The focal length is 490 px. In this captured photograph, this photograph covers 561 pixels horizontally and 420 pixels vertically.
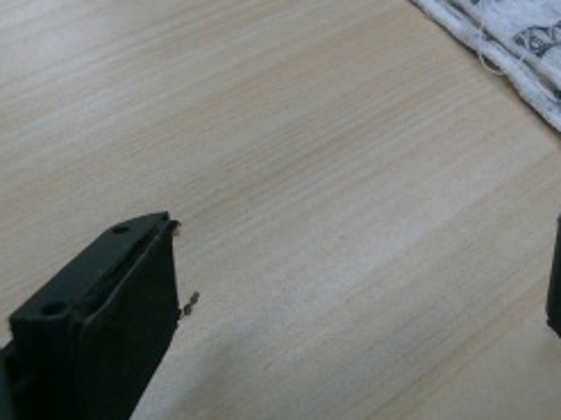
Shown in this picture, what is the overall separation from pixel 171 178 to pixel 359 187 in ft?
0.179

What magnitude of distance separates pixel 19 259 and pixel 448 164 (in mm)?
122

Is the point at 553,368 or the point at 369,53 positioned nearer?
the point at 553,368

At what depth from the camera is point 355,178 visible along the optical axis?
0.470 ft

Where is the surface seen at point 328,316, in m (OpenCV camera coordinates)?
(0.012, 0.027, 0.123)

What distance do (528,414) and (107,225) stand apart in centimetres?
11.6

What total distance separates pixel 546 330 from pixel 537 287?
11 millimetres

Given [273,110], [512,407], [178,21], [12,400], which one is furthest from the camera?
[178,21]

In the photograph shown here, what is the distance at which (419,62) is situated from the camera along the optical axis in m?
0.166

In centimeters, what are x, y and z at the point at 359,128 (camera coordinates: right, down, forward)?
(2.5, -2.6, 15.2)

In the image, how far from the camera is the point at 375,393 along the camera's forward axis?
11.3cm

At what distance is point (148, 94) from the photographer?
0.163 m

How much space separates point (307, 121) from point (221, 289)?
60 mm

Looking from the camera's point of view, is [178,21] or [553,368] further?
[178,21]

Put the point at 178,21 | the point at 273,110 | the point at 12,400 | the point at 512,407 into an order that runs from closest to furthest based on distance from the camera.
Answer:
the point at 12,400 < the point at 512,407 < the point at 273,110 < the point at 178,21

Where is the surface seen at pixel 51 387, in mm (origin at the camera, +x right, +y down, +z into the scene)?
(-29, 23, 66)

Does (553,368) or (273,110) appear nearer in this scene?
(553,368)

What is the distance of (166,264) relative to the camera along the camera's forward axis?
93mm

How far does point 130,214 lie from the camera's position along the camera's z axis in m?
0.141

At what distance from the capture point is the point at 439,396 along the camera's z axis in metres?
0.112

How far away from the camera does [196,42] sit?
175mm

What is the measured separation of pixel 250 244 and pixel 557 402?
84 millimetres

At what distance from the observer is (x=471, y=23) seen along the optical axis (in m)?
0.174
